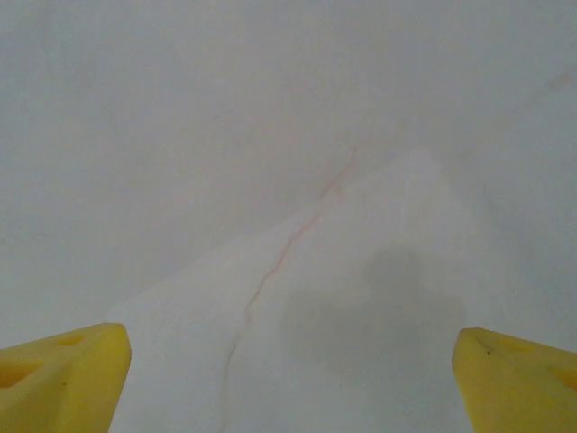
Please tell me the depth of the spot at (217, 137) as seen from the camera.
205 millimeters
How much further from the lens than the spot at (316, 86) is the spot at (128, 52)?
41 millimeters
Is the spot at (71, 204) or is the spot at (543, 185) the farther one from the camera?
the spot at (71, 204)
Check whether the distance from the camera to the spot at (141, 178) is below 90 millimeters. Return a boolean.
false
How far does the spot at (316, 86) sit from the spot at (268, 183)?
60 millimeters
